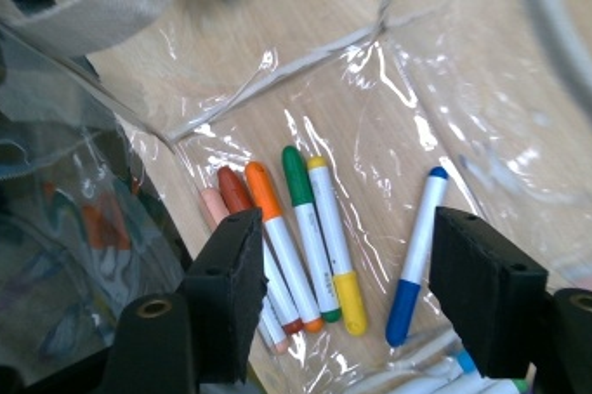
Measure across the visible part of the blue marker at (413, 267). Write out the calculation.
True size ≈ 13.8 cm
Edges: (392, 346), (441, 167)
Size in the image = √((441 − 392)² + (346 − 167)²) = 186 px
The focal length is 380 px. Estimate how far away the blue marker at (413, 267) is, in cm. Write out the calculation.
Distance from the camera = focal length × true size ÷ size in the image = 380 × 13.8 ÷ 186 = 28.2 cm
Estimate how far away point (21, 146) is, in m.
0.338
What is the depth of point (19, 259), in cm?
28.4
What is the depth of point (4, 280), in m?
0.267
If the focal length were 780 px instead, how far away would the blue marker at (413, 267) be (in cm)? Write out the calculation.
Distance from the camera = focal length × true size ÷ size in the image = 780 × 13.8 ÷ 186 = 57.9 cm
